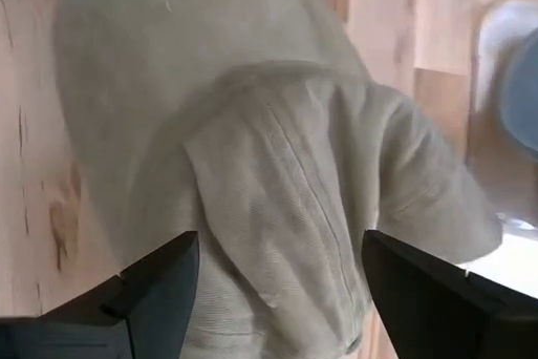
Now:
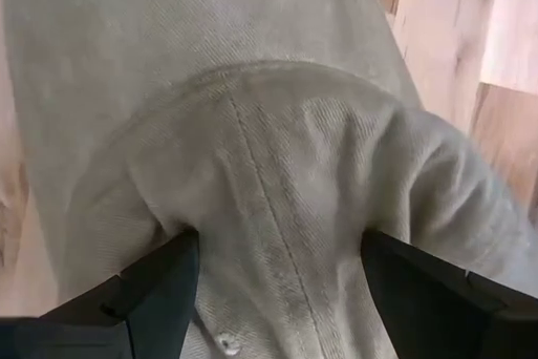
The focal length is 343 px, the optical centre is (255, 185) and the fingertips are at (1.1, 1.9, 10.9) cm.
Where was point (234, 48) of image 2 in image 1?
[247, 54]
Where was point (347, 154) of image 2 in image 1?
[341, 117]
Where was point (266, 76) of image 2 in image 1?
[275, 75]
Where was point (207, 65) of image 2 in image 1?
[230, 67]
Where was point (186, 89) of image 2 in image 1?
[218, 85]
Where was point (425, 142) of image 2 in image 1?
[389, 104]
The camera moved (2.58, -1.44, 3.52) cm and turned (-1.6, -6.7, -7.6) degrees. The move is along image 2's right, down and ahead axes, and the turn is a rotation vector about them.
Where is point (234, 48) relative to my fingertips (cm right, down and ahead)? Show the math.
In image 1: (247, 54)
Lens distortion: small
Corrected for the turn = (247, 54) rotated by (1.6, 6.7, 7.6) degrees = (306, 45)
Parallax in x = 306 − 234 = 72 px
Pixels from centre = 306 − 255 = 51 px
Depth = (focal length × move right − pixels from centre × move ahead) / parallax = (343 × 2.58 − 51 × 3.52) / 72 = (884.94 − 179.52) / 72 = 705.42 / 72 = 9.8 cm
Right of the camera = (x − centre x) × depth / focal length = (234 − 255) × 9.8 / 343 = -0.6 cm
Down from the camera = (y − centre y) × depth / focal length = (48 − 185) × 9.8 / 343 = -3.9 cm
From the fingertips = (right, down, depth) − fingertips = (-0.6, -3.9, 9.8) − (1.1, 1.9, 10.9) = (-1.7, -5.8, -1.1) cm
Is that point where the fingertips would close? no
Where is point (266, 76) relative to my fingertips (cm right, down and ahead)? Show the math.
In image 1: (275, 75)
Lens distortion: small
Corrected for the turn = (275, 75) rotated by (1.6, 6.7, 7.6) degrees = (331, 69)
Parallax in x = 331 − 266 = 65 px
Pixels from centre = 331 − 255 = 76 px
Depth = (focal length × move right − pixels from centre × move ahead) / parallax = (343 × 2.58 − 76 × 3.52) / 65 = (884.94 − 267.52) / 65 = 617.42 / 65 = 9.5 cm
Right of the camera = (x − centre x) × depth / focal length = (266 − 255) × 9.5 / 343 = 0.3 cm
Down from the camera = (y − centre y) × depth / focal length = (76 − 185) × 9.5 / 343 = -3.0 cm
From the fingertips = (right, down, depth) − fingertips = (0.3, -3.0, 9.5) − (1.1, 1.9, 10.9) = (-0.8, -4.9, -1.4) cm
Is that point where the fingertips would close? no
